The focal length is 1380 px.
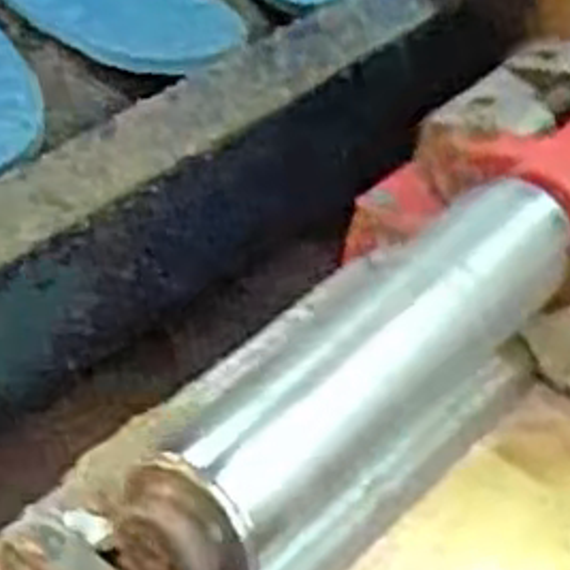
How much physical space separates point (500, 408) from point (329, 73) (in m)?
0.32

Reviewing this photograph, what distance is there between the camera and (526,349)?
1.419 feet

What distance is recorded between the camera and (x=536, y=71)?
516 millimetres

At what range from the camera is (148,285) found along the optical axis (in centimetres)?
65.8

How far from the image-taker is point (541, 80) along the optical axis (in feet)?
1.68

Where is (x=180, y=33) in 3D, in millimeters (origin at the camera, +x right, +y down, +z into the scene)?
(-53, -127, 708)

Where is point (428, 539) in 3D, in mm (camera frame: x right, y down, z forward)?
(40, 72, 389)

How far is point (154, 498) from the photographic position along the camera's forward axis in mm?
314

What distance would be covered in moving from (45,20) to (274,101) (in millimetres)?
125

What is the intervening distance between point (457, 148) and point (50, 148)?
0.763ft

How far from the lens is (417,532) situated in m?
0.39

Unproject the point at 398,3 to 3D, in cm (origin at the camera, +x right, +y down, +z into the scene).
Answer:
(6.0, -15.1, 75.8)

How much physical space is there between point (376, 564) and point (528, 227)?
0.11 m

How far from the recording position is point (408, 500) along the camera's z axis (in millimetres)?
396

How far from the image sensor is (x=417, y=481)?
0.40m

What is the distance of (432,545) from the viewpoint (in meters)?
0.39
